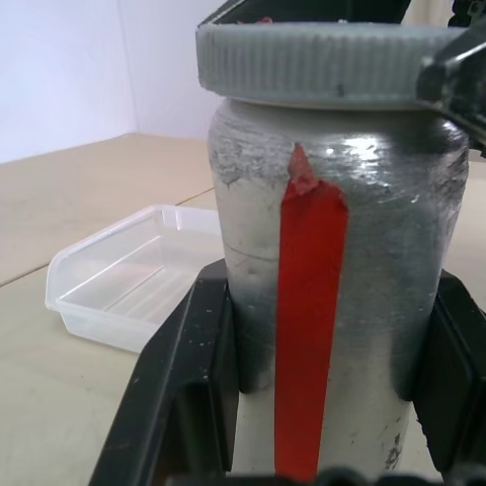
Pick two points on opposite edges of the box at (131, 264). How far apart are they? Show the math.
True size ≈ 11.0 cm
Endpoints: (72, 333), (182, 206)
Apparent size = √((182 − 72)² + (333 − 206)²) = 168 px
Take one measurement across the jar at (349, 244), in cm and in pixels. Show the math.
True size ≈ 3.8 cm
Endpoints: (225, 256), (450, 236)
Apparent size = √((450 − 225)² + (256 − 236)²) = 226 px
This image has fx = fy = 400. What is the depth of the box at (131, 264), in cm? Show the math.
Depth = focal length × true size / apparent size = 400 × 11.0 / 168 = 26.2 cm
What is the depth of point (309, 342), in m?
0.064
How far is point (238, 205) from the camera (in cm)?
6.3
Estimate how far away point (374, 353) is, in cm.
6.8
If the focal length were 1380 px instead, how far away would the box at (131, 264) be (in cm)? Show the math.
Depth = focal length × true size / apparent size = 1380 × 11.0 / 168 = 90.4 cm
